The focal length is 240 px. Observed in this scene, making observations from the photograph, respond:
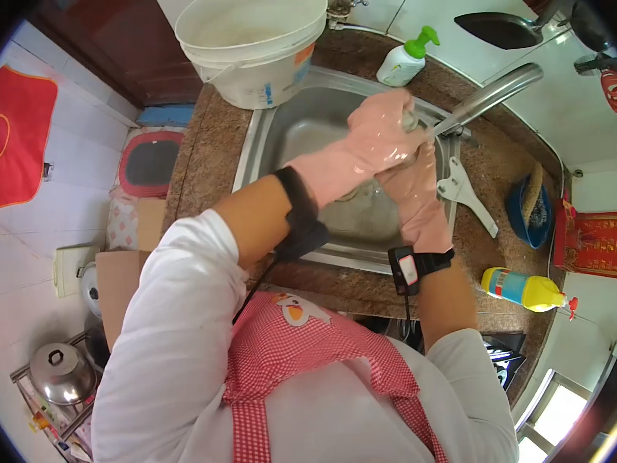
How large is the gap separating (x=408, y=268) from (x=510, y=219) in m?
0.453

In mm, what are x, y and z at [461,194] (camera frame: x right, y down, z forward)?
(335, -84, 434)

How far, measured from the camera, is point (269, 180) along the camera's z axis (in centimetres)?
23.1

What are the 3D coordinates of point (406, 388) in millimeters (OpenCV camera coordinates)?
(94, 150, 175)

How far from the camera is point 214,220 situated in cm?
20.1

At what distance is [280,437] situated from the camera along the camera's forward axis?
105 mm

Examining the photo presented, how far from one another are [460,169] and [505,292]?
28.7 centimetres

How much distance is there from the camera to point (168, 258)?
0.168 metres

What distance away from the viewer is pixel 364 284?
430 mm

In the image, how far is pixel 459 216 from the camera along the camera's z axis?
444 mm

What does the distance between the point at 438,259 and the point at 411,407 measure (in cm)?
20.3

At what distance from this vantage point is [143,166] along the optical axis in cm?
112.7

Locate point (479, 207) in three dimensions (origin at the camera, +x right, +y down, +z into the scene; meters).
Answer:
(0.394, -0.060, 0.439)

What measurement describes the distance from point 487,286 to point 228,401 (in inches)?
22.37

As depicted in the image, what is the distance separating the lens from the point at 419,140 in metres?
0.266

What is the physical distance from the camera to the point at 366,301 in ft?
1.413

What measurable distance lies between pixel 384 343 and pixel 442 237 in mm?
164
